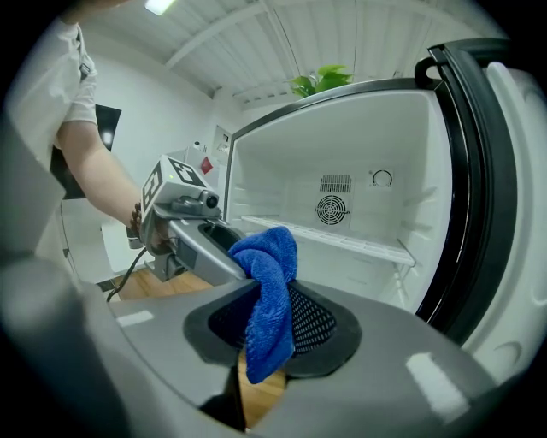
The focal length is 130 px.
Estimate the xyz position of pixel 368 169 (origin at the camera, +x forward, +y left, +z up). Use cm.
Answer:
(27.5, -23.4, 11.6)

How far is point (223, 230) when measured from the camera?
0.546ft

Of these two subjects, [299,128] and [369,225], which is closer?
[299,128]

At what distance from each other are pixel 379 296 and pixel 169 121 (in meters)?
2.369

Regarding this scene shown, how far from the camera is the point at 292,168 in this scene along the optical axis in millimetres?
428

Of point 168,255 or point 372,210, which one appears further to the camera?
point 372,210

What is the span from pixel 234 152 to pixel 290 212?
0.253 m

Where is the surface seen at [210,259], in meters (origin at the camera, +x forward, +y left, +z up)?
(0.096, 0.053, -0.036)

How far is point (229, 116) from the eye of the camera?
6.394 feet

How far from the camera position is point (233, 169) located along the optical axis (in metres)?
0.306

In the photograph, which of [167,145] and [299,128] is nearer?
[299,128]

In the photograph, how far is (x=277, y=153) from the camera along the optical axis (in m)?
0.332

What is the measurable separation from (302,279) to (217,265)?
0.383 meters

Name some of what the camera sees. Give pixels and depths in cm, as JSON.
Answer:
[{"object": "cloth", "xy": [268, 294], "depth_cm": 9.4}]

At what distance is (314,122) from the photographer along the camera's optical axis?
0.183 meters

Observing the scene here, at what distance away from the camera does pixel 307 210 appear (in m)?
0.395

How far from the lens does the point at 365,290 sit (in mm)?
275

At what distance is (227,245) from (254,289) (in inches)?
3.60
